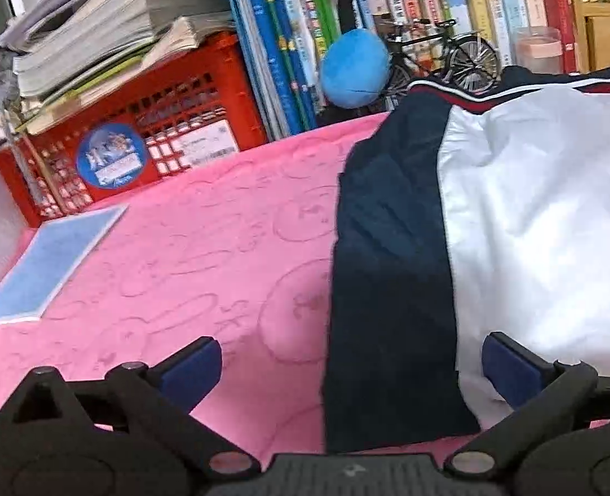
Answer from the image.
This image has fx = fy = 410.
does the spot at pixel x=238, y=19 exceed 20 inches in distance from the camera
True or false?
false
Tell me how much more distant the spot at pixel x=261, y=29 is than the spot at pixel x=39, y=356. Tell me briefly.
Close to 4.1 inches.
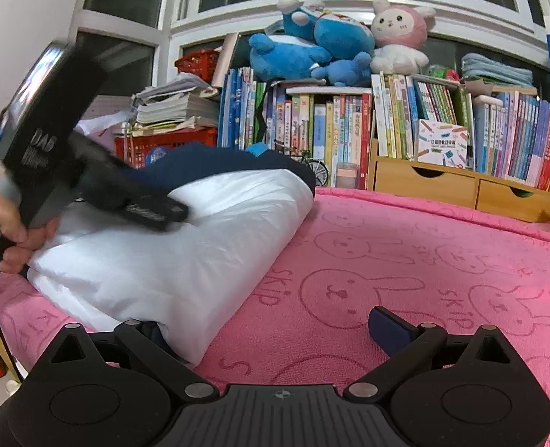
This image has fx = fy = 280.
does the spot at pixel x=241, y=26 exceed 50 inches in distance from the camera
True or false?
false
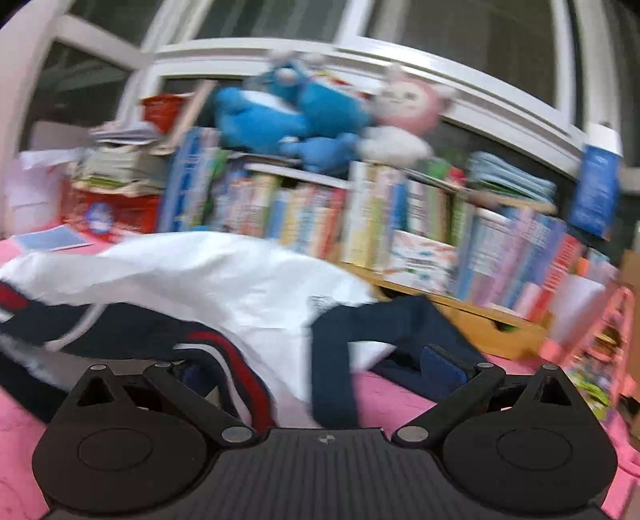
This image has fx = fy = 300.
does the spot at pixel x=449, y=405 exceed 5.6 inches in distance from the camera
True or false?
false
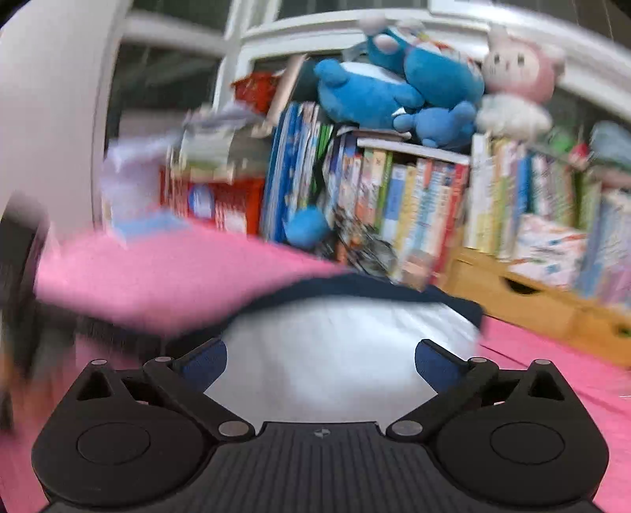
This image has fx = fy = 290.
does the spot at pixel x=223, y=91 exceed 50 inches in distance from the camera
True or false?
false
